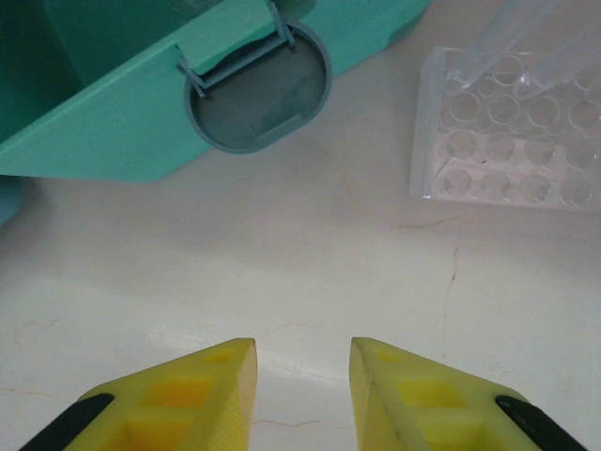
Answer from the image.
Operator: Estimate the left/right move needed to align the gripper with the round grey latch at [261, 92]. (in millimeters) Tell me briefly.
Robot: About 14mm left.
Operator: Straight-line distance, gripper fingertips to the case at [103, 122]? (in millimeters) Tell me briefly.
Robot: Distance is 100mm.
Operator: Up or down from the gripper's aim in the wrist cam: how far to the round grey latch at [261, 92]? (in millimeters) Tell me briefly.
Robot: It's 57mm up.
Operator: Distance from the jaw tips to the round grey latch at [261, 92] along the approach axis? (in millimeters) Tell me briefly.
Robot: 59mm forward.
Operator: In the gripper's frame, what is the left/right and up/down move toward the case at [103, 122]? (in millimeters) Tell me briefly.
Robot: The gripper should go 67mm left and 48mm up.
